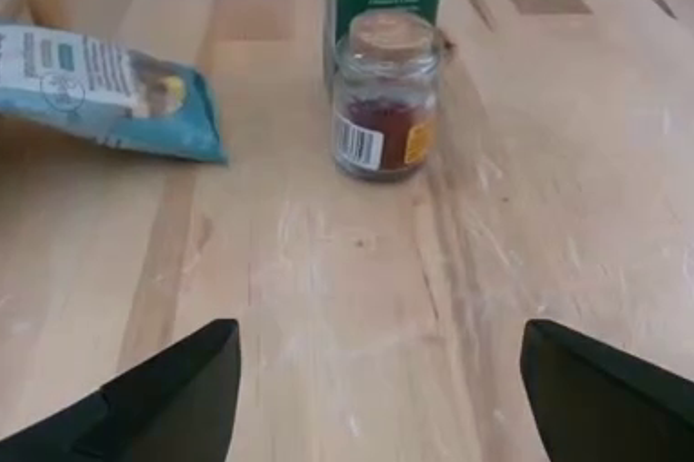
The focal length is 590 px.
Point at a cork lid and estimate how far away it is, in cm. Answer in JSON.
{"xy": [392, 33], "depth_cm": 20.9}
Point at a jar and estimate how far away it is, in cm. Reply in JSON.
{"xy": [385, 102], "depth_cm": 21.7}
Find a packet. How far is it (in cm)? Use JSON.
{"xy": [49, 77], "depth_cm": 21.5}
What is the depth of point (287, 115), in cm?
27.8
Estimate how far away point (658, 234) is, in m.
0.225
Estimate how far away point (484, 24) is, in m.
0.340
